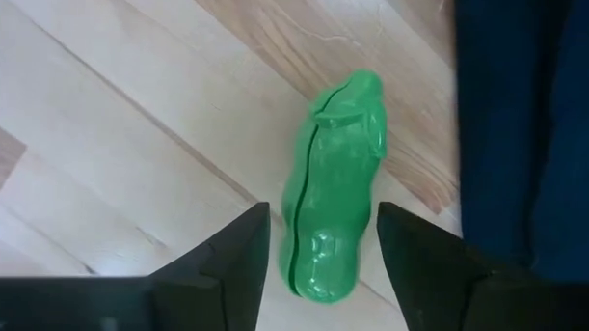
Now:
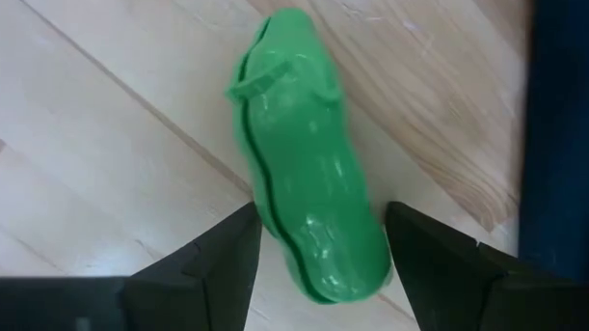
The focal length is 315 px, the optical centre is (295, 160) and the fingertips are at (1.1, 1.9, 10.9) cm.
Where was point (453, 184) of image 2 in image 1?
[403, 173]
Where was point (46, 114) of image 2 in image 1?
[61, 121]
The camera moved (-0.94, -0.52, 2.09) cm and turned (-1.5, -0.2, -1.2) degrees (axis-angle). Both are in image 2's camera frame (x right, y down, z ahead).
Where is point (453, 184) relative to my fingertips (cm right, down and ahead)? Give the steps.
Match in image 1: (403, 173)
Lens distortion: small
With the camera's turn undone = (403, 173) rotated by (1.5, 0.2, 1.2) degrees = (404, 167)
Parallax in x = 404 − 453 = -49 px
Pixels from centre = 404 − 295 = 109 px
Depth = (focal length × move right − pixels from centre × move ahead) ÷ parallax = (315 × (-0.94) − 109 × 2.09) ÷ (-49) = (-296.1 − 227.81) ÷ (-49) = -523.91 ÷ (-49) = 10.7 cm
Right of the camera = (x − centre x) × depth ÷ focal length = (453 − 295) × 10.7 ÷ 315 = 5.4 cm
Down from the camera = (y − centre y) × depth ÷ focal length = (184 − 160) × 10.7 ÷ 315 = 0.8 cm
Offset = (right, down, depth) − fingertips = (5.4, 0.8, 10.7) − (1.1, 1.9, 10.9) = (4.3, -1.1, -0.2) cm
Between the fingers? maybe
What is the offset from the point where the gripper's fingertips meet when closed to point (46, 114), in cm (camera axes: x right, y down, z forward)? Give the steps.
Match in image 1: (61, 121)
Lens distortion: small
With the camera's turn undone = (61, 121) rotated by (1.5, 0.2, 1.2) degrees = (63, 108)
Parallax in x = 63 − 46 = 17 px
Pixels from centre = 63 − 295 = -232 px
Depth = (focal length × move right − pixels from centre × move ahead) ÷ parallax = (315 × (-0.94) − (-232) × 2.09) ÷ 17 = (-296.1 − (-484.88)) ÷ 17 = 188.78 ÷ 17 = 11.1 cm
Right of the camera = (x − centre x) × depth ÷ focal length = (46 − 295) × 11.1 ÷ 315 = -8.8 cm
Down from the camera = (y − centre y) × depth ÷ focal length = (114 − 160) × 11.1 ÷ 315 = -1.6 cm
Offset = (right, down, depth) − fingertips = (-8.8, -1.6, 11.1) − (1.1, 1.9, 10.9) = (-9.9, -3.5, 0.2) cm
Between the fingers? no
